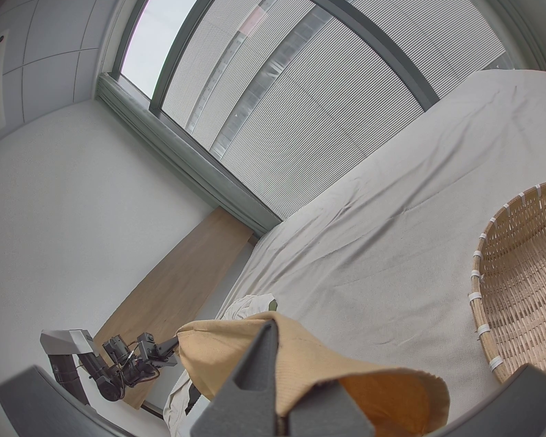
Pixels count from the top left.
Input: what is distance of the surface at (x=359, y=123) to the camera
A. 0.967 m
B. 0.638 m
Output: A.
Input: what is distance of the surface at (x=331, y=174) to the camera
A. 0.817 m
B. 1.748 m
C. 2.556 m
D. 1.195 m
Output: D.
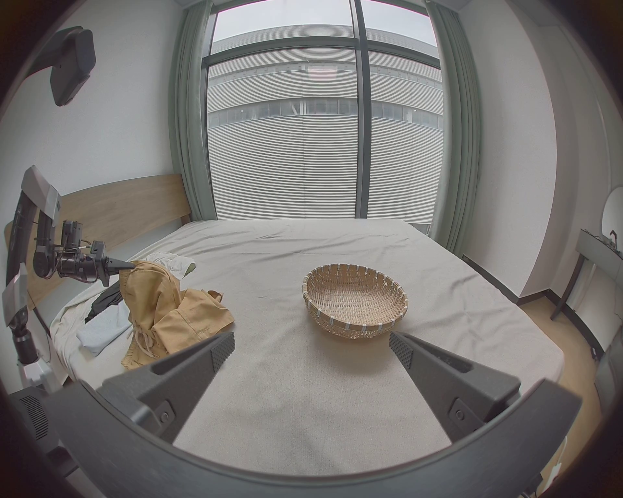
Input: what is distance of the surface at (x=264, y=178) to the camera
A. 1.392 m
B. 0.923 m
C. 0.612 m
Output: A.
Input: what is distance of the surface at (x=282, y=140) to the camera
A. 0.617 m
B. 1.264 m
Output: B.
